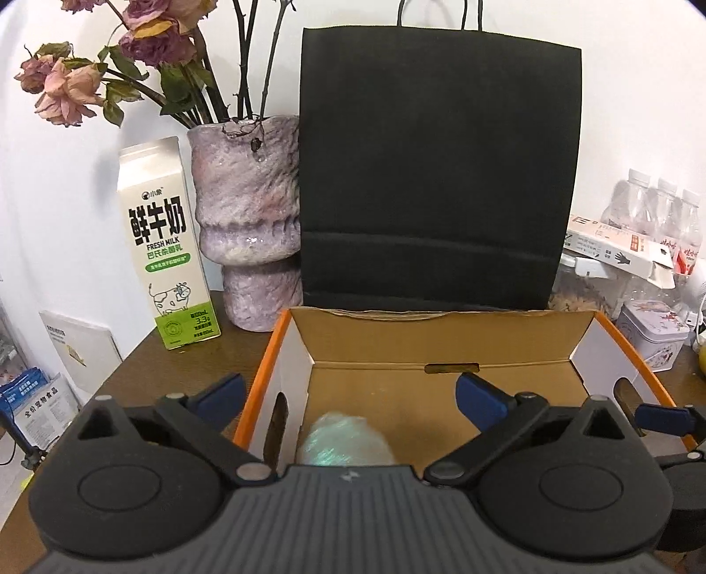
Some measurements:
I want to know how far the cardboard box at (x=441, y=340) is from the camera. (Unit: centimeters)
approx. 30.5 cm
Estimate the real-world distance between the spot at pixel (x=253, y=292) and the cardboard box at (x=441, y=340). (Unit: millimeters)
approx. 207 mm
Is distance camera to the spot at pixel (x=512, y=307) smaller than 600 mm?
yes
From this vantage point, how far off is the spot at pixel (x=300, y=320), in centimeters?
approx. 30.1 cm
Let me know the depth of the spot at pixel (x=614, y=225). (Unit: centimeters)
approx. 31.2 cm
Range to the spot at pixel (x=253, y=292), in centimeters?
approx. 35.6 cm
